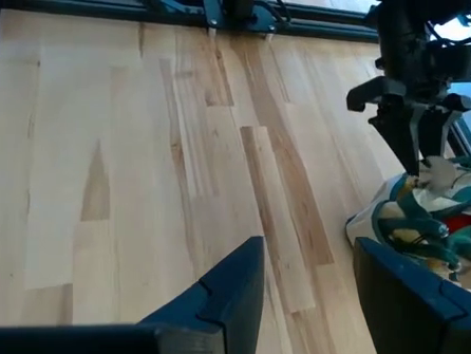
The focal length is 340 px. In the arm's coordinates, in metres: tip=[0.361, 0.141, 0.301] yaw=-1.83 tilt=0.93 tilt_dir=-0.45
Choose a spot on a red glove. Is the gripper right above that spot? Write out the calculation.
Red glove: at (462, 224)
Where the gripper would land: (221, 352)
Error right in the picture: about 0.259 m
Error up in the picture: about 0.134 m
Picture right, in the arm's axes = (cos(yaw), sin(yaw)) = (cos(-1.83), sin(-1.83)) = (-0.256, -0.967)
Picture up, in the arm's axes = (-sin(yaw), cos(yaw)) = (0.967, -0.256)
Move = error right * picture right + error up * picture up = 0.259 * (-0.256, -0.967) + 0.134 * (0.967, -0.256) = (0.063, -0.285) m
Goal = tip + move = (0.361, 0.141) + (0.063, -0.285) = (0.424, -0.144) m
Distance to move = sqrt(0.063^2 + (-0.285)^2) = 0.292 m
Lined up (within 0.02 m)? 0.292 >= 0.02, so no
